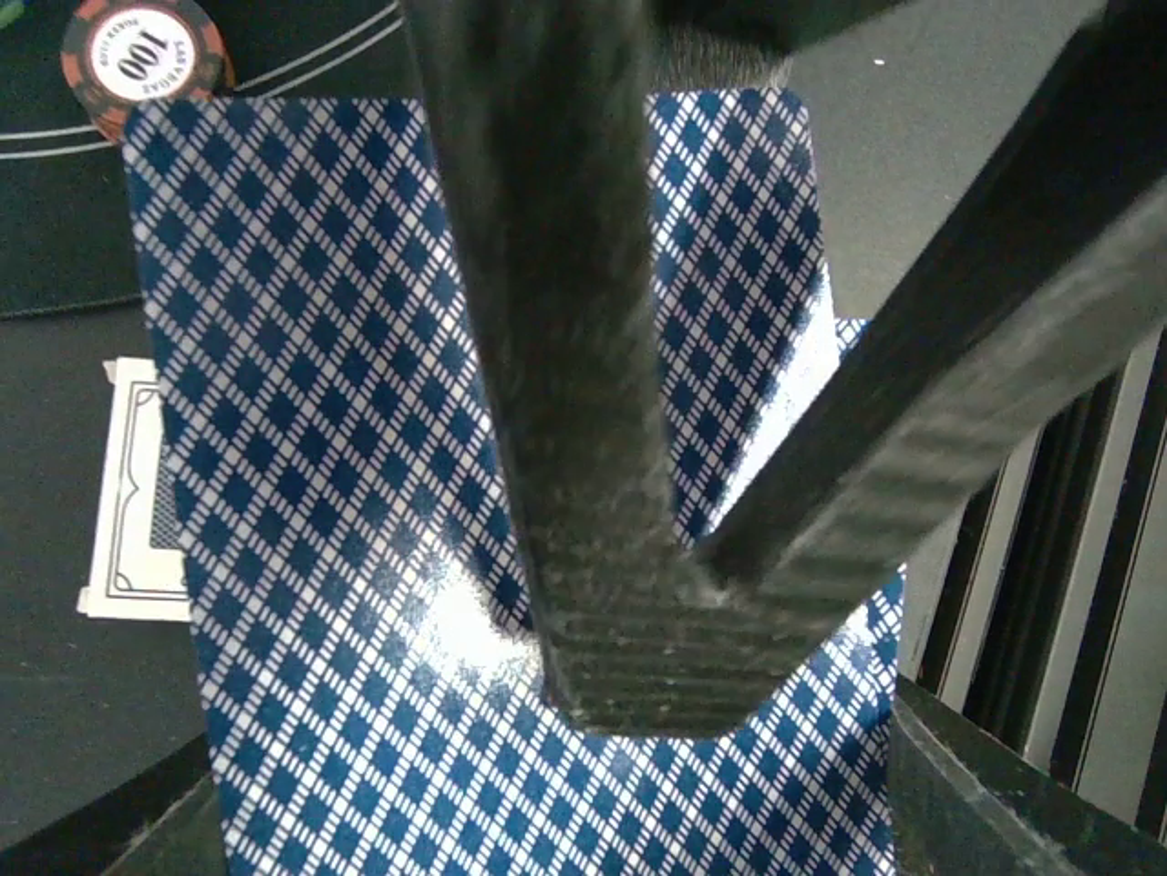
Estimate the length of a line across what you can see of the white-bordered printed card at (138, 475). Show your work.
Physical size ≈ 6.4 cm
Endpoints: (132, 620), (144, 359)
Size in pixels = √((144 − 132)² + (620 − 359)²) = 261 px
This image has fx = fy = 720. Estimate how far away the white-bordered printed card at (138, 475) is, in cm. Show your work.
Distance from the camera = focal length × physical size ÷ size in pixels = 720 × 6.4 ÷ 261 = 17.7 cm
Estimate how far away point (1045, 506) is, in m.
0.219
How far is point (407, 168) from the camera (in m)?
0.071
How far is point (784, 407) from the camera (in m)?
0.078
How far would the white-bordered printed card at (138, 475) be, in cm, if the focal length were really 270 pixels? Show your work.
Distance from the camera = focal length × physical size ÷ size in pixels = 270 × 6.4 ÷ 261 = 6.6 cm
